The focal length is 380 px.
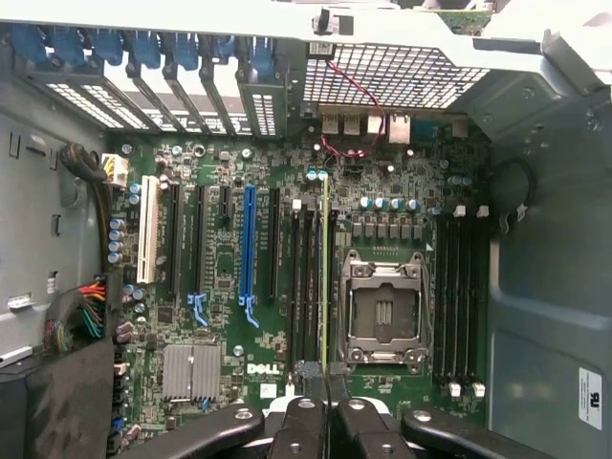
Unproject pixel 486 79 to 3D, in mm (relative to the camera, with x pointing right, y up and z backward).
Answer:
(115, 98, -237)

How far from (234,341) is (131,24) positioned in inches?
9.34

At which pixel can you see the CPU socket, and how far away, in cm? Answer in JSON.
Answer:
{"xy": [382, 311], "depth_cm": 32.0}

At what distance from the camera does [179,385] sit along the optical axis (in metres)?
0.30

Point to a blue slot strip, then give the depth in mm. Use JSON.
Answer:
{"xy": [250, 244], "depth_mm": 311}

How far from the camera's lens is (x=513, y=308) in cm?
29.4

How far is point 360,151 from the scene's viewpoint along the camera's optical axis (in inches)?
12.40

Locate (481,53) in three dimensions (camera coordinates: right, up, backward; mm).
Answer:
(91, 94, -193)

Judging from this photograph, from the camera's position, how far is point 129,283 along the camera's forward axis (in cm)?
31.1

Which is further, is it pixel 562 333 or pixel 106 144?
pixel 106 144

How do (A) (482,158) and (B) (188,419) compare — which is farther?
(A) (482,158)

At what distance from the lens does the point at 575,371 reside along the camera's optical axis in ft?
0.75

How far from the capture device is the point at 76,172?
255mm

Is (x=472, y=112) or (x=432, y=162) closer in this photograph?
(x=472, y=112)

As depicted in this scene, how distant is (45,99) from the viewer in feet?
0.77

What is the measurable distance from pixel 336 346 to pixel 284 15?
246 mm

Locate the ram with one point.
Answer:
(325,278)

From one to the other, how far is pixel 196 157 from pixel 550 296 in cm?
28.9

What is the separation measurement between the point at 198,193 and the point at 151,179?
3.9 cm

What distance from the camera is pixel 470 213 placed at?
1.050 feet
